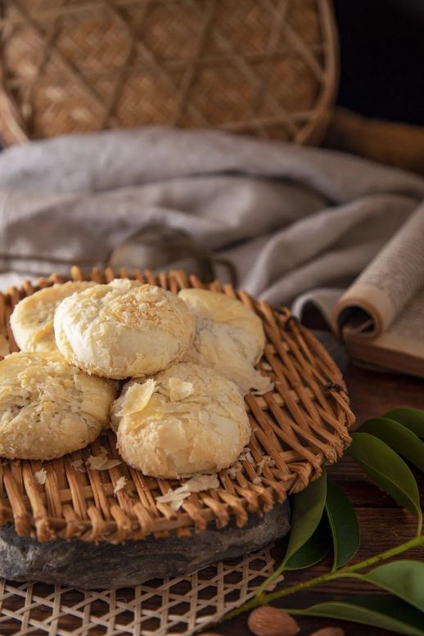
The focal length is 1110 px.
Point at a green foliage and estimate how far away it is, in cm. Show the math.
Position in the image: (341, 525)
Edge pixels: (331, 481), (347, 562)
Span in pixels = √((347 - 331)² + (562 - 481)²) = 83 px
True span ≈ 3.9 cm
Depth = focal length · true span / span in pixels = 1110 · 3.9 / 83 = 52.2 cm
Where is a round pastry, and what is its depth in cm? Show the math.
Position in the image: (123, 329)
Edge pixels: (56, 331), (195, 326)
Span in pixels = √((195 - 56)² + (331 - 326)²) = 139 px
True span ≈ 6.5 cm
Depth = focal length · true span / span in pixels = 1110 · 6.5 / 139 = 51.9 cm
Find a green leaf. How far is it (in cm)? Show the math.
Position in the image: (302, 523)
Edge pixels: (259, 595), (325, 474)
Span in pixels = √((325 - 259)² + (595 - 474)²) = 138 px
True span ≈ 6.5 cm
Depth = focal length · true span / span in pixels = 1110 · 6.5 / 138 = 52.3 cm
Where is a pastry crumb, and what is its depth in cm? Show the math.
Position in the image: (188, 489)
Edge pixels: (158, 502), (217, 476)
Span in pixels = √((217 - 158)² + (502 - 476)²) = 64 px
True span ≈ 2.8 cm
Depth = focal length · true span / span in pixels = 1110 · 2.8 / 64 = 48.6 cm
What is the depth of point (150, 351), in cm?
51.2
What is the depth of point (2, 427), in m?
0.491
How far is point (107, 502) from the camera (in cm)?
47.9
